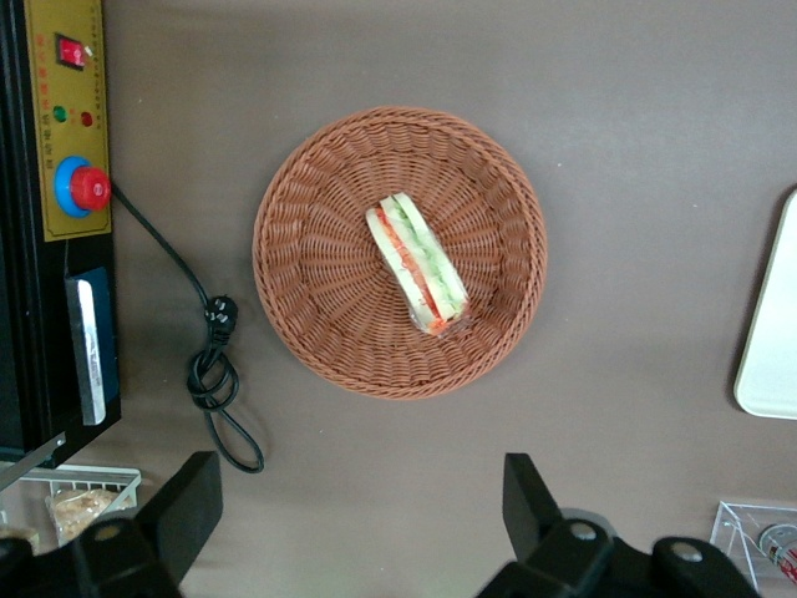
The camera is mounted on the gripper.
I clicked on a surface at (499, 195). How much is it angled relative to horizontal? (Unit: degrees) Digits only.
61
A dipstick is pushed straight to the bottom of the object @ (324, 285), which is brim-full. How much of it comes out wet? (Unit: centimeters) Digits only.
4.4
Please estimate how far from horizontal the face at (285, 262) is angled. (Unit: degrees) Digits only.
58
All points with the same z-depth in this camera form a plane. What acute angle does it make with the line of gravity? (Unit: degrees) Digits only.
76
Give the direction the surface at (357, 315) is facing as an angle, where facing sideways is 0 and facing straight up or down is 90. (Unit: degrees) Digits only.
88
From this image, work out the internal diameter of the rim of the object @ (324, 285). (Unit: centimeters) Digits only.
27.5
